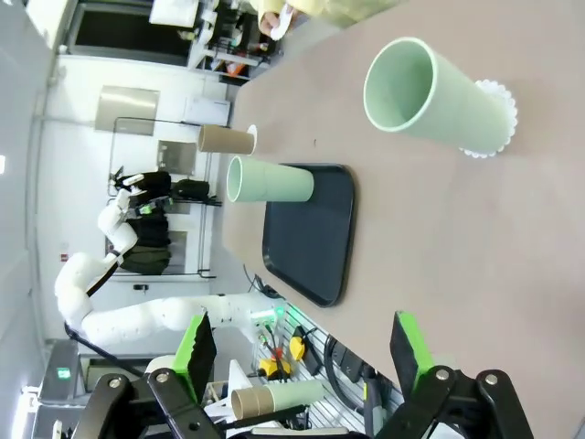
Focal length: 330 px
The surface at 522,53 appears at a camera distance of 279 millimeters.
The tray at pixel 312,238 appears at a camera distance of 661 millimeters.
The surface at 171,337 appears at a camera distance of 4204 millimeters.
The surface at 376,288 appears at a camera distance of 498 millimeters.
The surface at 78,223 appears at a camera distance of 3601 millimeters.
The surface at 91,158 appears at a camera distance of 3565 millimeters.
